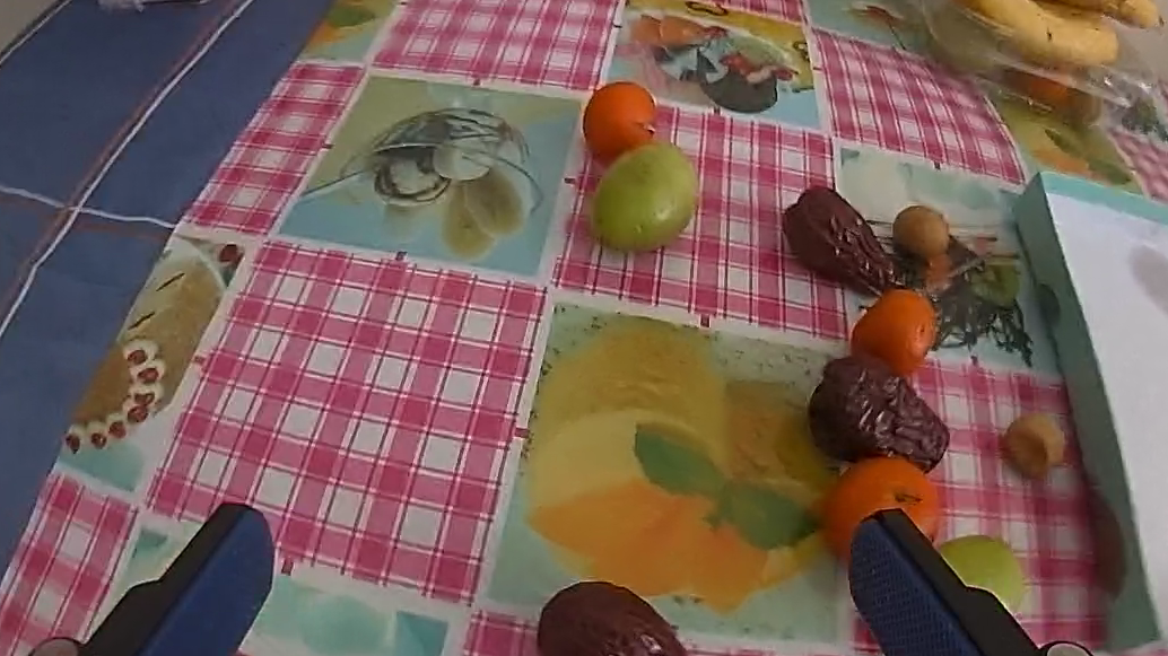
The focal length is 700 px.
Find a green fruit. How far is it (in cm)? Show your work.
Position in the image: (646, 195)
Edges: (643, 146), (643, 250)
Apparent size = 250 - 146 = 104 px
Actual size ≈ 4.1 cm
Distance = focal length · actual size / apparent size = 700 · 4.1 / 104 = 27.6 cm
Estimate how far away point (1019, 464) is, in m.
0.23
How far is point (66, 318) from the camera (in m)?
0.25
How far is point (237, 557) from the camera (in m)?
0.09
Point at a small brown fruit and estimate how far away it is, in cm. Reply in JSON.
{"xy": [1036, 439], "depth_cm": 21.4}
